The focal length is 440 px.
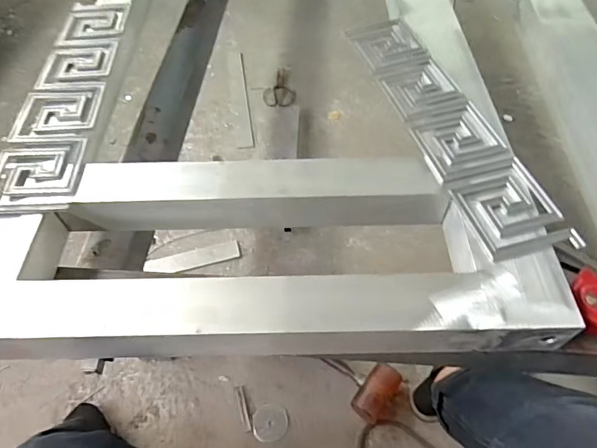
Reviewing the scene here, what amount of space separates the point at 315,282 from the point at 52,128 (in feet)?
1.629

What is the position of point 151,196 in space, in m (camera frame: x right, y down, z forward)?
(-0.204, -0.038, 0.607)

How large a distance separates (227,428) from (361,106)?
1037 mm

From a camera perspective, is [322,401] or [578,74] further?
[322,401]

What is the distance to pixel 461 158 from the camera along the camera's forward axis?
623 millimetres

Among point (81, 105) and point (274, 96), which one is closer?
point (81, 105)

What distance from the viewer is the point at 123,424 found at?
35.23 inches

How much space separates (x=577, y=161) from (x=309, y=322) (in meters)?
0.514

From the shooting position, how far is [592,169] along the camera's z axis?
0.638 m

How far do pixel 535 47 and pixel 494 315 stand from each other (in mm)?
600

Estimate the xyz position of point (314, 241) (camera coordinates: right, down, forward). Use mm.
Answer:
(43, 46, 1151)

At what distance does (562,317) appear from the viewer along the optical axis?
0.478m

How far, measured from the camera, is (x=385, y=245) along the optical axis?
3.696 feet

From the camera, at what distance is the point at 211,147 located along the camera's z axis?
1358 millimetres

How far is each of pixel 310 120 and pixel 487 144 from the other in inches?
33.74

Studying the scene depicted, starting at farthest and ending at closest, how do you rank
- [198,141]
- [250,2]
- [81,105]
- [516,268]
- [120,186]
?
[250,2]
[198,141]
[81,105]
[120,186]
[516,268]

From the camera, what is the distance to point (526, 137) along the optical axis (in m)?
1.476

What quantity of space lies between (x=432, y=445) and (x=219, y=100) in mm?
1193

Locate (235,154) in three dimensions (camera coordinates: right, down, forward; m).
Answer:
(-0.195, -0.213, 1.343)

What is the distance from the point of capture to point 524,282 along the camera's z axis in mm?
504

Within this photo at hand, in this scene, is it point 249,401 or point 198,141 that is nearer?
point 249,401

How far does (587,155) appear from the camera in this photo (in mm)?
654

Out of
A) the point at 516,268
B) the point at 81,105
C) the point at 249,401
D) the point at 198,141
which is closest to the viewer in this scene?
the point at 516,268
